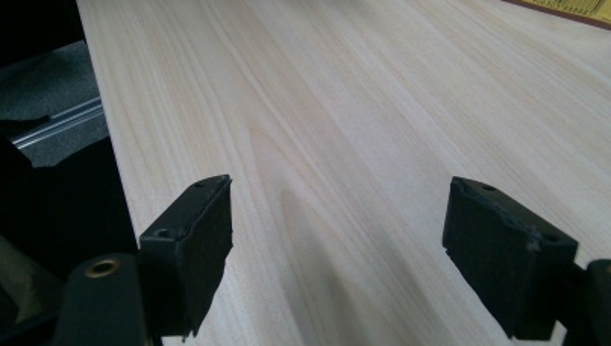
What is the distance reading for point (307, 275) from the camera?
13.1 cm

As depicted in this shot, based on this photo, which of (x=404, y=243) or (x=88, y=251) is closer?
(x=404, y=243)

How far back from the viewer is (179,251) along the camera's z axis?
0.07m

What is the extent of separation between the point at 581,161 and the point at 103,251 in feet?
1.00

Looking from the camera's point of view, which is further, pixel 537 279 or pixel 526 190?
pixel 526 190

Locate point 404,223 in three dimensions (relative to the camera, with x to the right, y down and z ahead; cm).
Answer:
(4.1, 2.1, 13.6)

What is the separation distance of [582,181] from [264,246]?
135 mm

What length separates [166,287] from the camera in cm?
6.7

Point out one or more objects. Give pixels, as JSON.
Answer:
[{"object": "box", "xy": [584, 2]}]

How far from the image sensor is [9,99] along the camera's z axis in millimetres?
1137

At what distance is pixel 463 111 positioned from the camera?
0.518ft

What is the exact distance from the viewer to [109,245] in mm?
258

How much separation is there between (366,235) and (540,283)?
7.5cm

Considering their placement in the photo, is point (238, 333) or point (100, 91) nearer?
point (238, 333)

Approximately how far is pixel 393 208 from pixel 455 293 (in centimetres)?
3.9

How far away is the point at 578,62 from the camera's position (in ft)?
0.53

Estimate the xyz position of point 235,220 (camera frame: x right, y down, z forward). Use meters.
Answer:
(-0.031, 0.021, 0.146)

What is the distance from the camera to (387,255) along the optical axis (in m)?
0.13
